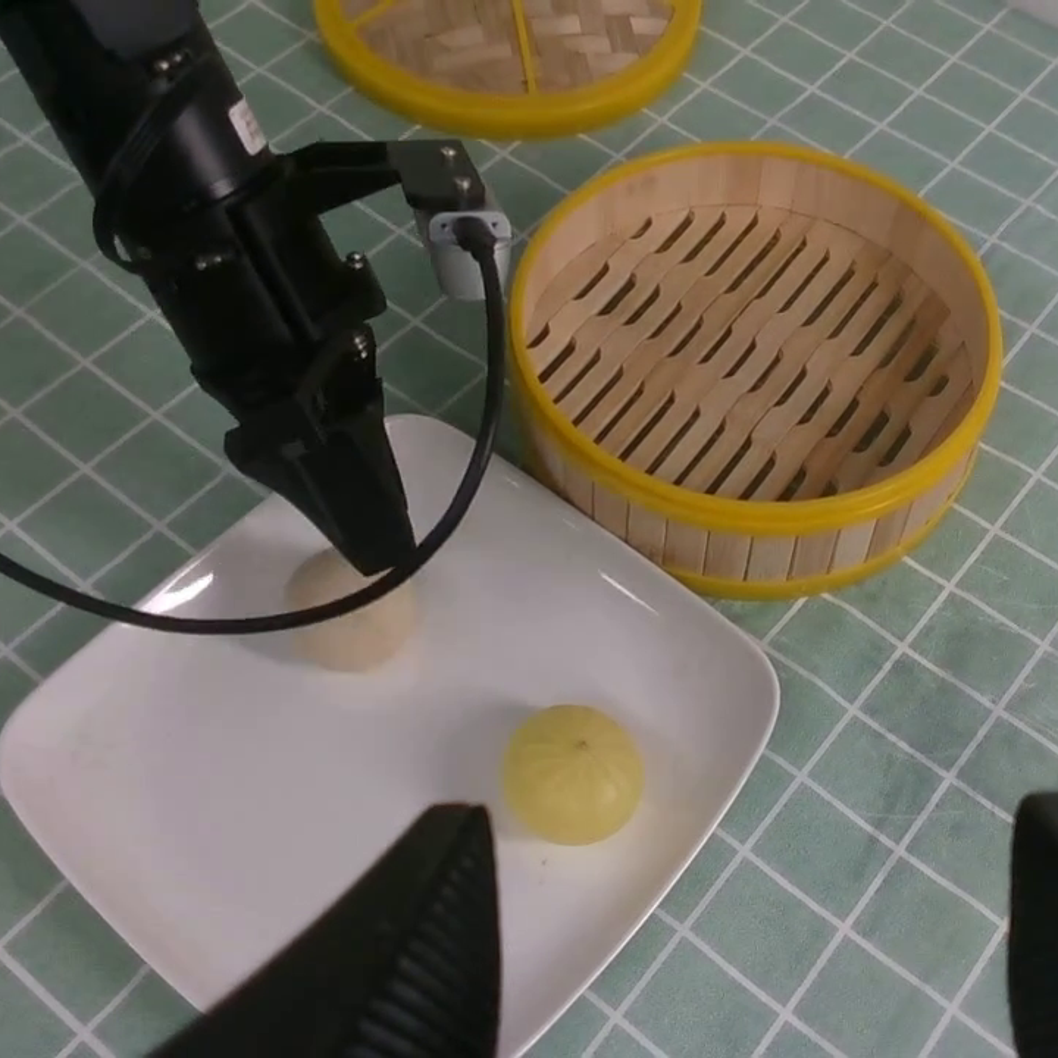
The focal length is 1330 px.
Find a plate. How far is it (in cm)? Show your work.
Location: (215, 769)
Endpoints: (175, 988), (592, 524)
Size in pixels = √((592 − 175)² + (988 − 524)²) = 624 px
Actual size ≈ 24.4 cm
Distance from the camera = focal length × actual size / size in pixels = 1330 × 24.4 / 624 = 52.0 cm
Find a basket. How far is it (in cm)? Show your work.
Location: (757, 325)
Endpoints: (547, 219), (955, 493)
Size in pixels = √((955 − 547)² + (493 − 219)²) = 491 px
Actual size ≈ 22.7 cm
Distance from the camera = focal length × actual size / size in pixels = 1330 × 22.7 / 491 = 61.5 cm
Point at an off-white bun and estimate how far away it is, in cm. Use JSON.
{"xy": [346, 644], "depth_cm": 56.3}
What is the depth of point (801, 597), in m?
0.595
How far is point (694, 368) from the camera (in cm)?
62.9
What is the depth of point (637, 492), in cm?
55.0
